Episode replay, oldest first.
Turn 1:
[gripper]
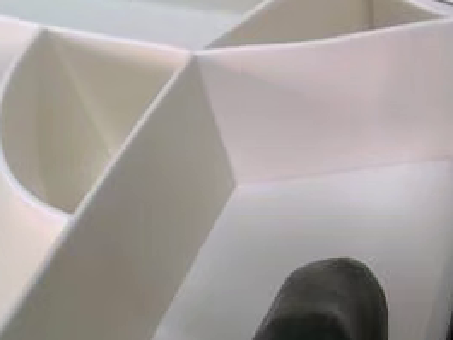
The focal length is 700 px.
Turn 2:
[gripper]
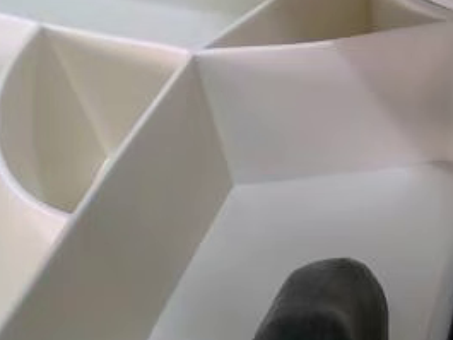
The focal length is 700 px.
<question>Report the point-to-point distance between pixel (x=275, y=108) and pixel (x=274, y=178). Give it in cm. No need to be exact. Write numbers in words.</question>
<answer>Two centimetres.</answer>
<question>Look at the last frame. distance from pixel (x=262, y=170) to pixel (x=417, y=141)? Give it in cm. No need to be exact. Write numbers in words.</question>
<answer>Four centimetres.</answer>
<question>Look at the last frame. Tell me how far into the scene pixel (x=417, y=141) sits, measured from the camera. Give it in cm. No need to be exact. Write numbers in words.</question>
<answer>Seventeen centimetres.</answer>
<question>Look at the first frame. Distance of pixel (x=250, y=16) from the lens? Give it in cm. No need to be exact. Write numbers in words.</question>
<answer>Sixteen centimetres.</answer>
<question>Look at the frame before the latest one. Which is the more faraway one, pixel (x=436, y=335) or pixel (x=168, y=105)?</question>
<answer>Pixel (x=168, y=105).</answer>
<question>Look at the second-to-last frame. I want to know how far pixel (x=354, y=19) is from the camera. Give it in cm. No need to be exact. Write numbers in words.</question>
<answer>Fifteen centimetres.</answer>
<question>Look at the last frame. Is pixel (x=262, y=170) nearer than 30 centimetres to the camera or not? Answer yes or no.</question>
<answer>Yes.</answer>
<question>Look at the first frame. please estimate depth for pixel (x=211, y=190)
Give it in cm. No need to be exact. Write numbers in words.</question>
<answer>Sixteen centimetres.</answer>
